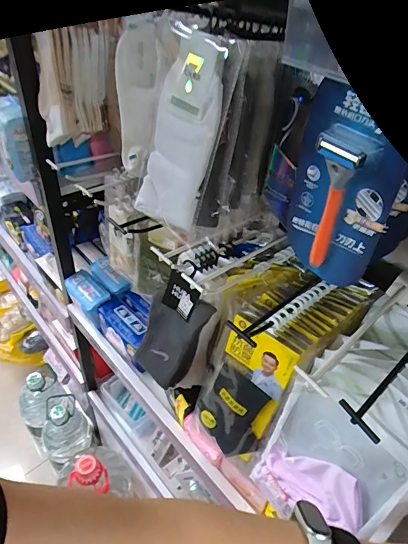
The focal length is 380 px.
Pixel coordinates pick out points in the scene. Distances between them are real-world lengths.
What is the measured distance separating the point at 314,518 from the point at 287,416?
6.41 inches

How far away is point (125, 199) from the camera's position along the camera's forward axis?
25.52 inches

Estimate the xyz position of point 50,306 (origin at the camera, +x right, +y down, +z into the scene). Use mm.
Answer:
(-519, 117, 1291)

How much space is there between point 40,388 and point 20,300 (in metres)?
0.450

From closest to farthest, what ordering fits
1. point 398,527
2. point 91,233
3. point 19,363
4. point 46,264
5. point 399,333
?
point 398,527
point 399,333
point 46,264
point 91,233
point 19,363

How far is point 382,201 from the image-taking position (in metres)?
0.301

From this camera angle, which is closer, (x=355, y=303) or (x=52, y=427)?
(x=355, y=303)

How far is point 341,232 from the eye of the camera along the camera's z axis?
0.348 m

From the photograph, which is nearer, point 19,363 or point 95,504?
point 95,504

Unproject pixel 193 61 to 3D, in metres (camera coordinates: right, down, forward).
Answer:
(-0.011, -0.217, 0.395)

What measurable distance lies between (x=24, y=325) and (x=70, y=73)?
125.1 centimetres

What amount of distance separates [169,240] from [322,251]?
0.289 m

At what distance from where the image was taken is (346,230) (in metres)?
0.344

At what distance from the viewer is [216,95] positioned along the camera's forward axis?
382 millimetres

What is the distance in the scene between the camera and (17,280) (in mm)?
1577

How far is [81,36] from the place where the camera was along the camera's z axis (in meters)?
0.534

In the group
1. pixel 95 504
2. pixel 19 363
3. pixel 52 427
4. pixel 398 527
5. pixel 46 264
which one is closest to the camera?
pixel 95 504

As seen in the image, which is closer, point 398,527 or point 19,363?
point 398,527

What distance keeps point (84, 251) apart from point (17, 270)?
0.619 metres

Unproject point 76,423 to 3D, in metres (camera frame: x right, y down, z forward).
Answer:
(-0.438, 0.519, 1.308)

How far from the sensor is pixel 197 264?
53.1 cm

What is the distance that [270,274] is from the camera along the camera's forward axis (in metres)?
0.547

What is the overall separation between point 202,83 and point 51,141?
13.96 inches
